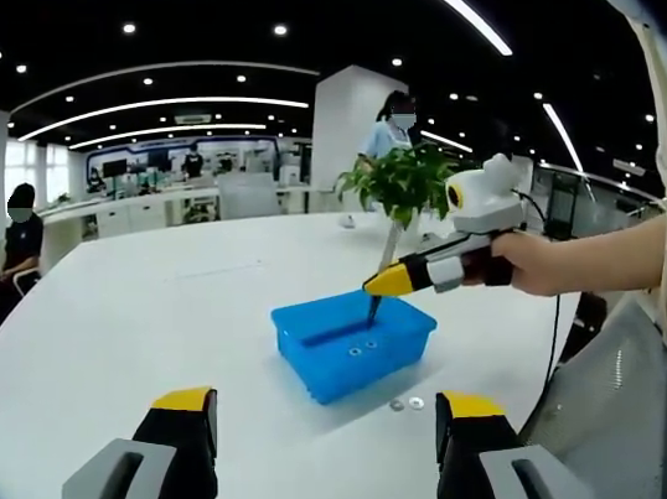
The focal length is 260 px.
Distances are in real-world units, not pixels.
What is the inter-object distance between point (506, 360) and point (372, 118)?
315.7 centimetres

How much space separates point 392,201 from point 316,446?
2.211ft

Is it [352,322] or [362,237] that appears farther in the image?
[362,237]

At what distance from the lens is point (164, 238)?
0.776m

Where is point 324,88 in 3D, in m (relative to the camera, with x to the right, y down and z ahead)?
(-0.124, -2.314, 3.242)

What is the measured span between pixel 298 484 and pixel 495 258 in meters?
0.266

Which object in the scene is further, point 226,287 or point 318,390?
point 226,287

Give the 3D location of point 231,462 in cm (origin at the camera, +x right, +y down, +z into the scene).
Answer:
(-8.4, 17.2, 14.8)

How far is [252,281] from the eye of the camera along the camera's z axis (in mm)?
495

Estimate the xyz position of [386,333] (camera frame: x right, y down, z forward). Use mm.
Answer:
(74, 118, 349)

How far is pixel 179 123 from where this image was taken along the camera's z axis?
404.6 centimetres

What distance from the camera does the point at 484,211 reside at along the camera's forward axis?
214 mm

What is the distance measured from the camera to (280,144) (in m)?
4.782

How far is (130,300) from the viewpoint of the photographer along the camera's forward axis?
0.372 m

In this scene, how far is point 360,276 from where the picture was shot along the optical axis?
55.4 centimetres

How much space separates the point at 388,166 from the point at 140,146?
5.234m

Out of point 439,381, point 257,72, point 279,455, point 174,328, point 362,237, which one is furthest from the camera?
point 257,72

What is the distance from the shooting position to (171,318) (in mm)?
341

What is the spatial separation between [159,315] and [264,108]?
17.019 feet

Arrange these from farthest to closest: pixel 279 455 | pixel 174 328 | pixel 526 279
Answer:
1. pixel 174 328
2. pixel 526 279
3. pixel 279 455

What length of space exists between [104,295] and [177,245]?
348 millimetres

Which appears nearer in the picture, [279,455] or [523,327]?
[279,455]

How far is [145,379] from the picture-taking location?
0.704 feet
